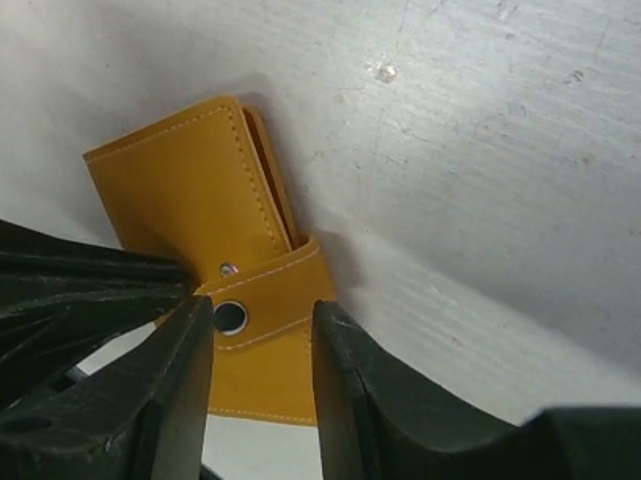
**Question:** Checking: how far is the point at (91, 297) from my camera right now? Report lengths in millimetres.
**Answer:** 176 mm

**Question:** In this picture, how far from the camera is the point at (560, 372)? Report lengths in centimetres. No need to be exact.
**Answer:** 16 cm

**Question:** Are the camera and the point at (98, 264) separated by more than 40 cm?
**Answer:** Nope

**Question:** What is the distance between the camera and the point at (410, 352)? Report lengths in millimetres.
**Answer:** 185 mm

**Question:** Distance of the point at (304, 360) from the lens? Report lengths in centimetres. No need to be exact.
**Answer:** 19 cm

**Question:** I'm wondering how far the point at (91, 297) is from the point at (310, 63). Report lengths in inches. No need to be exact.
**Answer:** 4 in

